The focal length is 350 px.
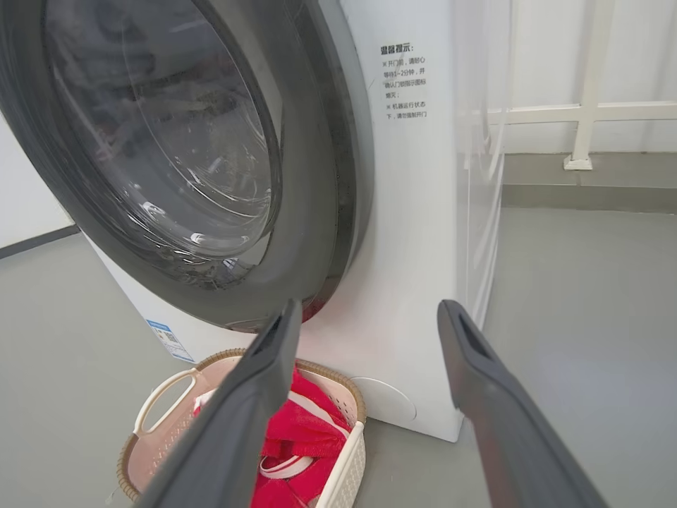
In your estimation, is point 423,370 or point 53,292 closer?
point 423,370

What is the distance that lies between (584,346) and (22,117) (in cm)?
89.6

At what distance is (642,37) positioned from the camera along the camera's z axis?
87.2cm

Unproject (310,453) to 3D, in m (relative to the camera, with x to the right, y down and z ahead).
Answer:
(-0.039, 0.269, 0.449)

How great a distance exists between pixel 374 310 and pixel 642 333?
560mm

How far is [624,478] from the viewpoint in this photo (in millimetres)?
405

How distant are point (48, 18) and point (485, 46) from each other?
1.392ft

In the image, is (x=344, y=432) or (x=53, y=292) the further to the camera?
(x=53, y=292)

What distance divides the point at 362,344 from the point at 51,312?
3.755 ft

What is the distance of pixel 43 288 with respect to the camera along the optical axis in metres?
1.249

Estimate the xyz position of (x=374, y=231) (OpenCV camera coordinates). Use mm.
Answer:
(32, -21, 324)

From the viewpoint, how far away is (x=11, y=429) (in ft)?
2.335

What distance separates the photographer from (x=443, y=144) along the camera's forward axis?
0.256 meters

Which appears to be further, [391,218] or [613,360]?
[613,360]

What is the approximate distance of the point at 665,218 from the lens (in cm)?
85.7

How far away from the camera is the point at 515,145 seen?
1.154 m

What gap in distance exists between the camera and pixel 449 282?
12.49 inches

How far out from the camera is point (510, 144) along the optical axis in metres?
1.159

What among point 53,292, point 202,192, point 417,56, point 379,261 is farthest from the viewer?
point 53,292

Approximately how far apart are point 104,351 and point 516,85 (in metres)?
1.363

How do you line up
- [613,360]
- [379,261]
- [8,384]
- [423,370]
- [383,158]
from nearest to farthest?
1. [383,158]
2. [379,261]
3. [423,370]
4. [613,360]
5. [8,384]

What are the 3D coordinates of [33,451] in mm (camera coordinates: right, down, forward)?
(-595, 383, 651)

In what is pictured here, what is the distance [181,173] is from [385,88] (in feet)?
1.086
